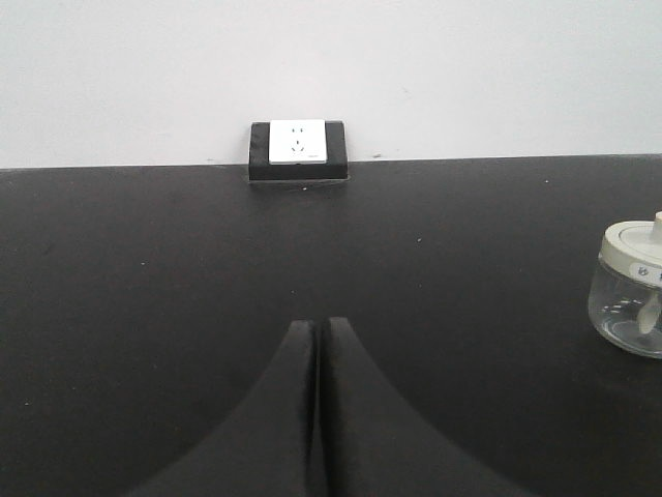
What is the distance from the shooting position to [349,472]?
0.205 ft

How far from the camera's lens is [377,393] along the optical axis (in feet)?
0.275

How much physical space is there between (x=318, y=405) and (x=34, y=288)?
44.0cm

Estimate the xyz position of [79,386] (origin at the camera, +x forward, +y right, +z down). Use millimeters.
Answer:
(356, -166, 111)

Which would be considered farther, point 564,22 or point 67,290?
point 564,22

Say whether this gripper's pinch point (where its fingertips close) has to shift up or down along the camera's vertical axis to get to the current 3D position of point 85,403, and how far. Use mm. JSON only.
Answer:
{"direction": "down", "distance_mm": 88}

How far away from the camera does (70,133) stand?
31.47 inches

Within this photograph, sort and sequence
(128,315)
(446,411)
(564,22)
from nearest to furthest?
(446,411)
(128,315)
(564,22)

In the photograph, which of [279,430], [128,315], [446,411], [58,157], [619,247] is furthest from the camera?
[58,157]

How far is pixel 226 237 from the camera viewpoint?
1.884 feet

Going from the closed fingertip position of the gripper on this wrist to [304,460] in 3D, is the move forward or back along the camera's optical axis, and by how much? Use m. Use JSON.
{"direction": "back", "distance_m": 0.056}

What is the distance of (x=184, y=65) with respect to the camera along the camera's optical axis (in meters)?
0.764

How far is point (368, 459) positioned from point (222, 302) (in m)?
0.398

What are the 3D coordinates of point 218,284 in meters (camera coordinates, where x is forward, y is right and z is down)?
(0.481, -0.094, 0.055)

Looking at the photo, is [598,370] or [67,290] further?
[67,290]

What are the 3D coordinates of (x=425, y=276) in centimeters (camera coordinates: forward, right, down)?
(48.9, 10.3, 4.8)

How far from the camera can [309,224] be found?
1.987ft

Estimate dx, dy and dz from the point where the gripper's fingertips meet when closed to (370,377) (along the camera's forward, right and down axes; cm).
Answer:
(-3.1, 0.9, -0.4)

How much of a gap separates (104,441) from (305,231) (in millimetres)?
323

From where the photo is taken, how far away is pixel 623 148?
84.9 centimetres

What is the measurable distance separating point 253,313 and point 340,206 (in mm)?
257

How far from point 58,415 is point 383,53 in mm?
641

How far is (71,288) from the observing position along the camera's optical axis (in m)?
0.477

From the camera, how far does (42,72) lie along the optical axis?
2.489 ft

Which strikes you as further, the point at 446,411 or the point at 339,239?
the point at 339,239

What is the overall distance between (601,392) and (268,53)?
0.619 metres

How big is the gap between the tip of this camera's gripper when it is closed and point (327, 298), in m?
0.337
